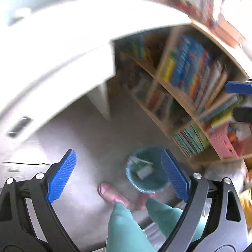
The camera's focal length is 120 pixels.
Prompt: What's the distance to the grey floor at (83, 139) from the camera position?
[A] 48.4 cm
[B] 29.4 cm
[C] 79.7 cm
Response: C

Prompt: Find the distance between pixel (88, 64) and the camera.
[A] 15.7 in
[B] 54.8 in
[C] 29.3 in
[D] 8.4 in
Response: D

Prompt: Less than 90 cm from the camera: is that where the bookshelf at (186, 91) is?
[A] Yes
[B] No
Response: A

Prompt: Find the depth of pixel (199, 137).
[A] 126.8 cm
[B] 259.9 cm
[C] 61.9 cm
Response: C

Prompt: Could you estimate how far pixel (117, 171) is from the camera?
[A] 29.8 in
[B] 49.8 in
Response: A

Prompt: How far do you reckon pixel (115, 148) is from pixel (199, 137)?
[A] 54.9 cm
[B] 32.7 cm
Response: A

